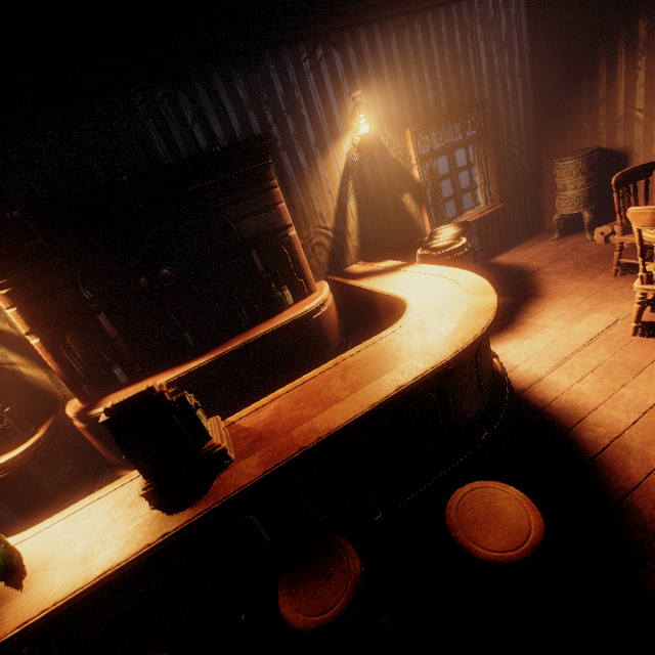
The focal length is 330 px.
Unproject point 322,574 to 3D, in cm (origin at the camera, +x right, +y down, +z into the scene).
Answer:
(-2, 112, 148)

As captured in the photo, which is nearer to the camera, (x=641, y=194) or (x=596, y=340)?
(x=596, y=340)

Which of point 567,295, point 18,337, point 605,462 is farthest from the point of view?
point 567,295

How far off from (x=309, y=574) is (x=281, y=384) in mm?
2626

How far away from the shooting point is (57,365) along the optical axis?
11.1ft

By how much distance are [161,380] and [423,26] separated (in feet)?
18.7

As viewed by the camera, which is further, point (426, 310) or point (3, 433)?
point (3, 433)

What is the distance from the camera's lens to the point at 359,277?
427 centimetres

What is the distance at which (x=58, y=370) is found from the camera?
341cm

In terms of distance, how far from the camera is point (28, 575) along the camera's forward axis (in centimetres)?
169

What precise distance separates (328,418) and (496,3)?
6566mm

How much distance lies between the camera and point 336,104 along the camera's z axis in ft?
14.0

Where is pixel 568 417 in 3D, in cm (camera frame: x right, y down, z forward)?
(189, 70, 257)

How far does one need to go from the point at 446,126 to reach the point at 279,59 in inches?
102

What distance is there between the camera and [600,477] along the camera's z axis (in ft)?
6.93

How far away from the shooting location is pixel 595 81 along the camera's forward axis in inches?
188

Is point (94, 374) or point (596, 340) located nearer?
point (596, 340)

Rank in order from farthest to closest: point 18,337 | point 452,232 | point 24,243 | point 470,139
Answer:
1. point 470,139
2. point 452,232
3. point 18,337
4. point 24,243

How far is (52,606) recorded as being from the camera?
1470 mm

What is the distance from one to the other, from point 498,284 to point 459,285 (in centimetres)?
232

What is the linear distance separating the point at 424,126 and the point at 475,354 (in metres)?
3.90

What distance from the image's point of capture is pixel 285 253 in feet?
13.7

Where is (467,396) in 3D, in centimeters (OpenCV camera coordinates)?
(104, 52, 245)
